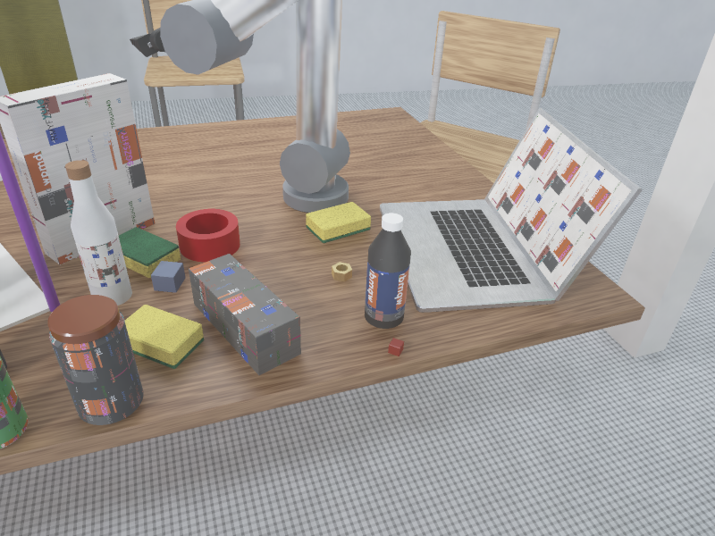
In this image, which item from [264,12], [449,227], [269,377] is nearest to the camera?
[269,377]

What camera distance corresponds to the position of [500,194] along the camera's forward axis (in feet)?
3.776

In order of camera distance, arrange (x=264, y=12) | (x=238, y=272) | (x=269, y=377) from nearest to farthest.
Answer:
(x=269, y=377)
(x=238, y=272)
(x=264, y=12)

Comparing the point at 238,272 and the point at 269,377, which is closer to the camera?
the point at 269,377

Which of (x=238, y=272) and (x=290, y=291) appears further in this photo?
(x=290, y=291)

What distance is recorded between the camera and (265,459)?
1.393 meters

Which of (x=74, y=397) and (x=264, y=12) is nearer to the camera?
(x=74, y=397)

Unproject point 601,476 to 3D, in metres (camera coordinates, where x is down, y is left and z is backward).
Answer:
(0.528, -0.616, -1.391)

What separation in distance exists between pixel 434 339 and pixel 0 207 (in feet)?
3.000

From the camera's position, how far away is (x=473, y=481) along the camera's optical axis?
4.482 feet

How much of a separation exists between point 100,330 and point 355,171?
2.683 ft

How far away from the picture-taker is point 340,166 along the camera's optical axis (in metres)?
1.146

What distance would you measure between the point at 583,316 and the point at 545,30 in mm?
1242

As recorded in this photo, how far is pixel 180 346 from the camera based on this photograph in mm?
764

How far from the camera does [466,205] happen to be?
1175 mm

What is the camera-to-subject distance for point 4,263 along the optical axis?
0.949 metres

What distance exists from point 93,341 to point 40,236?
1.482 ft

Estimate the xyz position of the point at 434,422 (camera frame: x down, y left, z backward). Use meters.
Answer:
(0.424, -0.213, -1.512)

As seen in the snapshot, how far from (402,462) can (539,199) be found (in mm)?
763

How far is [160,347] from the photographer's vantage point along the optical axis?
75.7 centimetres

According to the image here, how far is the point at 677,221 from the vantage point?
151.5 centimetres

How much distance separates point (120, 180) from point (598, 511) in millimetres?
1285

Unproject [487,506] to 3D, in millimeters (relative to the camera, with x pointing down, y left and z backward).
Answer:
(570, -310, -1310)
